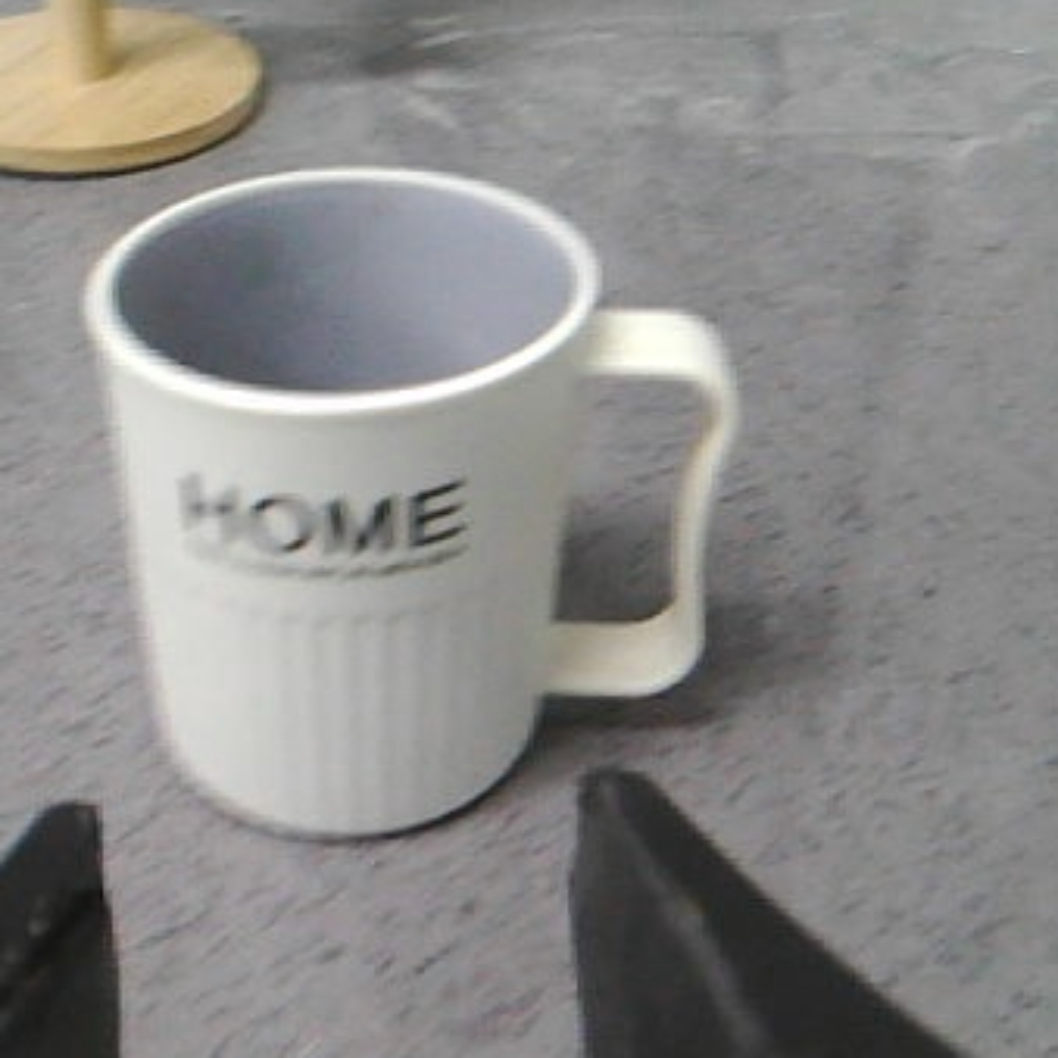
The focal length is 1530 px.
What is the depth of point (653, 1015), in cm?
9.2
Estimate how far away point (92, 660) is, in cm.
32.8
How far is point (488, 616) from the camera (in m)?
0.26
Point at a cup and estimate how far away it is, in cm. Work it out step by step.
Position in the image: (347, 357)
Opposite edges: (378, 169), (487, 787)
Size in pixels = √((487 - 378)² + (787 - 169)²) = 628 px
True size ≈ 11.8 cm
Distance = focal length × true size / size in pixels = 1530 × 11.8 / 628 = 28.7 cm
